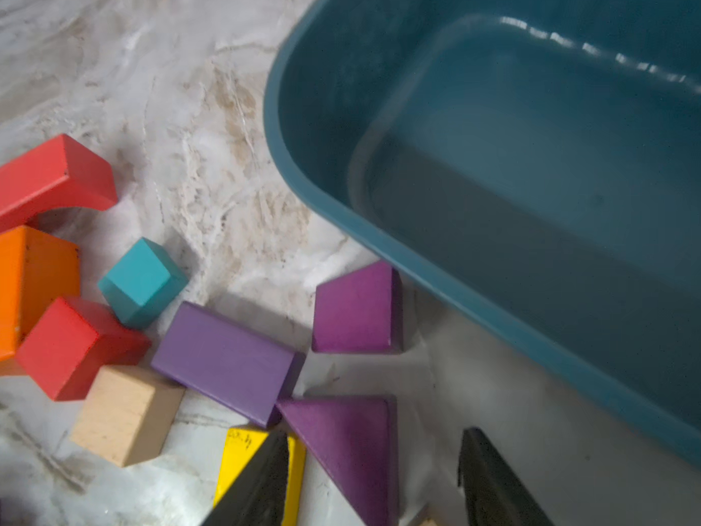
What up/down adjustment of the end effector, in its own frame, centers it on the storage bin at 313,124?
6.9 centimetres up
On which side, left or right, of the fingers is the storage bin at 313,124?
left
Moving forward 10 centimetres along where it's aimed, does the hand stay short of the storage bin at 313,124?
no
